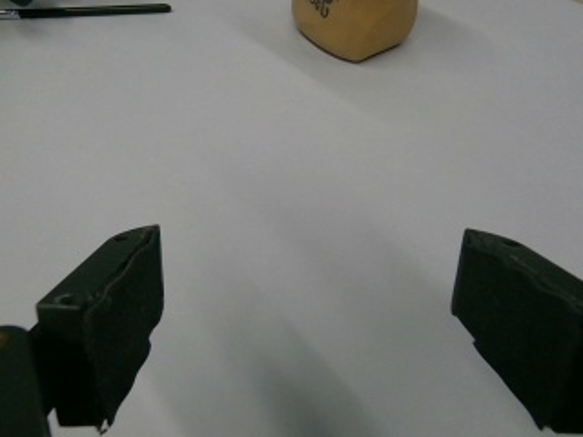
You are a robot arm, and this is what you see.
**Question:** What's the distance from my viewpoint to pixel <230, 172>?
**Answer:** 0.20 meters

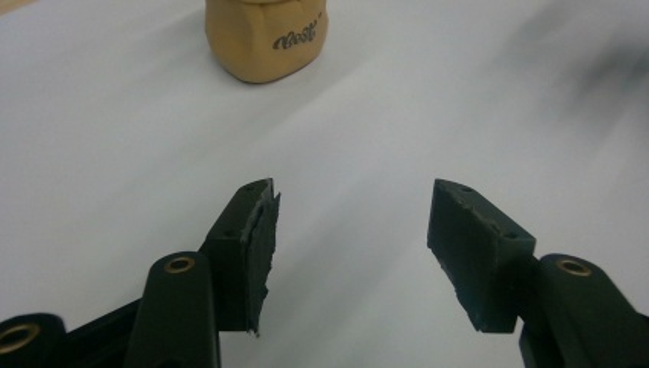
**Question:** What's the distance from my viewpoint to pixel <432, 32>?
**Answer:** 0.28 meters

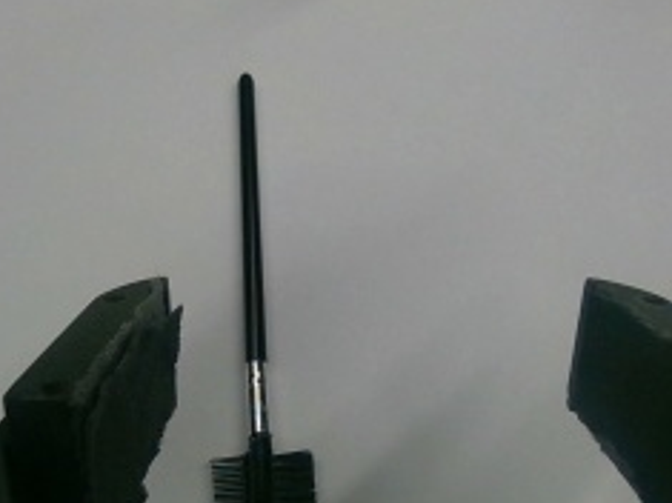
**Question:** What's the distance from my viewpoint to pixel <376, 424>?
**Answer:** 0.16 meters

